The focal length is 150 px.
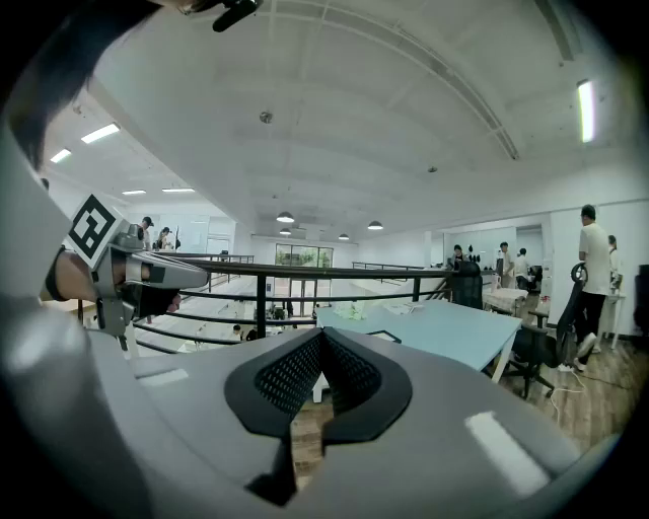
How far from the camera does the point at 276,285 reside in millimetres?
7219

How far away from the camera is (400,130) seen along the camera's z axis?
2.229 m

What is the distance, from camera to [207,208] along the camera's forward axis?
4.439 meters

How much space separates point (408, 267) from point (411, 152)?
3355 mm

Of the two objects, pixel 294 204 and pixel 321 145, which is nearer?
pixel 321 145

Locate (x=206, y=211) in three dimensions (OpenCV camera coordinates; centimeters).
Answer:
(-414.6, -144.9, 442.0)

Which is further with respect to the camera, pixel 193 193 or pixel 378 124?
pixel 193 193

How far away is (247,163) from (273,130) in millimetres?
1383

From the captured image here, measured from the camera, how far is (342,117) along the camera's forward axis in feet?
7.045

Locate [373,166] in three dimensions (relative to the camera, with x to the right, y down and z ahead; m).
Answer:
(1.218, -2.184, 3.466)

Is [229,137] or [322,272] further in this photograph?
[229,137]

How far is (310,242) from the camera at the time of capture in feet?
23.933

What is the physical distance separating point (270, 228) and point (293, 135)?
15.772ft

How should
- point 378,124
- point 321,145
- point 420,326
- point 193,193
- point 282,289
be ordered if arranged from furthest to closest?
point 282,289 → point 193,193 → point 321,145 → point 378,124 → point 420,326

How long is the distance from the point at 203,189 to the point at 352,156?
320.9cm

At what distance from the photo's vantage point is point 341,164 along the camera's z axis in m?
3.522

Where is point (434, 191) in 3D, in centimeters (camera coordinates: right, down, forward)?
(311.9, -177.3, 364.5)

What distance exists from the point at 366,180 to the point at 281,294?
6.197m

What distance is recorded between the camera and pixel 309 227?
271.70 inches

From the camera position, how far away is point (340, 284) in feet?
24.531

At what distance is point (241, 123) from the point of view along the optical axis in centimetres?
214.3

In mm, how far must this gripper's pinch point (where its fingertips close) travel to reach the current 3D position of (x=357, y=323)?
711

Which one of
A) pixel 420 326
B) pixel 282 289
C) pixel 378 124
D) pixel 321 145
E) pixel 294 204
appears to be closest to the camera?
pixel 420 326

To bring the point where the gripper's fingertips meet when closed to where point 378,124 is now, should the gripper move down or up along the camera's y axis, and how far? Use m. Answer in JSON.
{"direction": "up", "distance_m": 2.392}

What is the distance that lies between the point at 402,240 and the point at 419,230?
0.905 m

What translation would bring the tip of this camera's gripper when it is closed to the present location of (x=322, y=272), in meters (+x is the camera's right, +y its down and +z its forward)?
(-0.011, 0.083, 0.962)

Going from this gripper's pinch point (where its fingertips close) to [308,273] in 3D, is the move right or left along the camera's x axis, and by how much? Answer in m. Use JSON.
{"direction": "left", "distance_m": 0.110}
